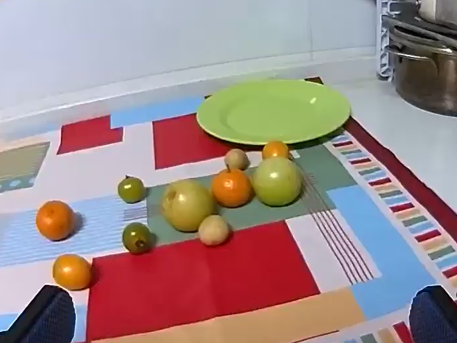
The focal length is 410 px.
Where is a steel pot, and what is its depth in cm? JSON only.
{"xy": [440, 79], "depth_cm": 54.8}
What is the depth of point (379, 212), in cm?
38.9
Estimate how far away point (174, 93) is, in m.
0.663
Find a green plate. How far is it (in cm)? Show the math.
Position in the image: (278, 109)
Edges: (197, 115), (349, 109)
Size in the image = √((349 − 197)² + (115 − 109)²) = 152 px
Physical size ≈ 22.0 cm
Distance from the camera = focal length × physical size ÷ size in the image = 410 × 22.0 ÷ 152 = 59.3 cm
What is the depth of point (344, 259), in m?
0.337
